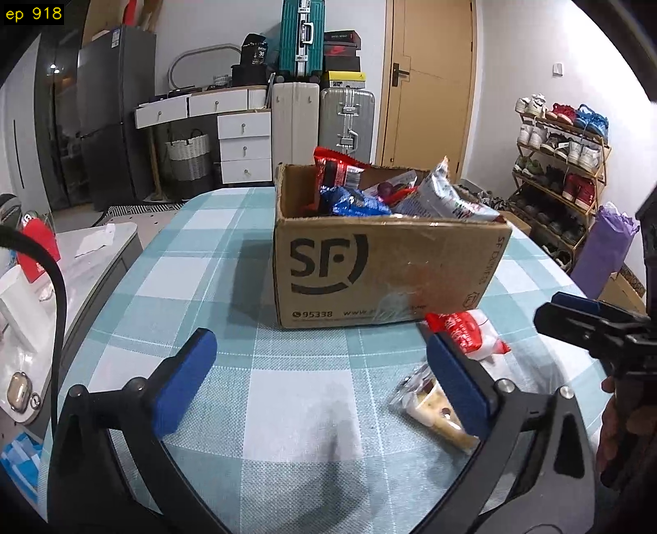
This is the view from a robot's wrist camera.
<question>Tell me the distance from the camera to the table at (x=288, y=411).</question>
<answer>17.7 cm</answer>
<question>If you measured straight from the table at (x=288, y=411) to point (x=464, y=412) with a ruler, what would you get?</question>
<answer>14.9 cm</answer>
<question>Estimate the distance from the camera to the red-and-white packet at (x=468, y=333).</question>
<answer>20.9 cm</answer>
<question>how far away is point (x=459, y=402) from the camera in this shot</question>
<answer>7.4 cm</answer>
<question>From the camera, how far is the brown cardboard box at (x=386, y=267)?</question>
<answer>21.0 cm</answer>
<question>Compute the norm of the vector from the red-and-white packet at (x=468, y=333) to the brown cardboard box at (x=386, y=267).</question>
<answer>11.0 cm</answer>
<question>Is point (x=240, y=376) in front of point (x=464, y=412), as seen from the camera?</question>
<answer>nope</answer>
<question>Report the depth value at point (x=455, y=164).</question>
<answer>257.6 cm</answer>
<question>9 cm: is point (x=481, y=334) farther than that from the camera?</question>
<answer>yep</answer>
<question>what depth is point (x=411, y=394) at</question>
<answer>17.6 cm</answer>
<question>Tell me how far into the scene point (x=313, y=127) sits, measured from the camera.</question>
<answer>163.7 cm</answer>
